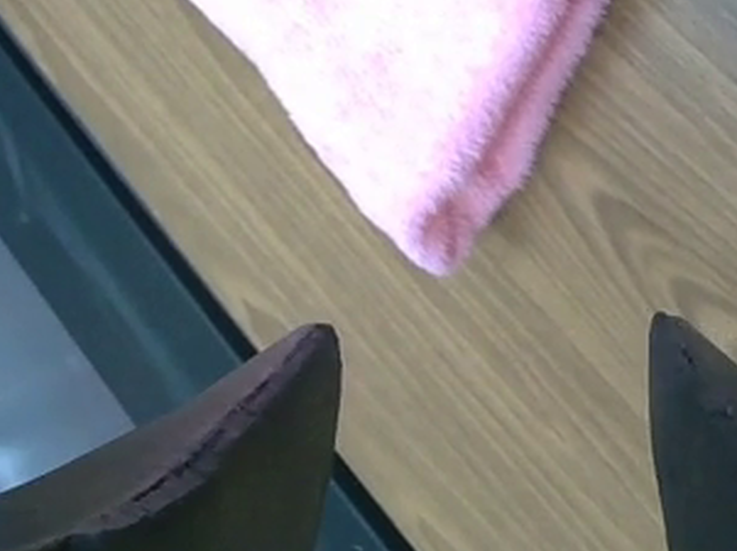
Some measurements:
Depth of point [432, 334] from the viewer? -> Its depth is about 31.2 centimetres.
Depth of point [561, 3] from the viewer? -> Its depth is about 20.5 centimetres.
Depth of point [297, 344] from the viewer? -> Its depth is about 13.5 centimetres.
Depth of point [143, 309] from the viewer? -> Its depth is about 47.0 centimetres.
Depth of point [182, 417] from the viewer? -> Its depth is about 10.9 centimetres.
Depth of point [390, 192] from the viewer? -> Its depth is about 26.3 centimetres.
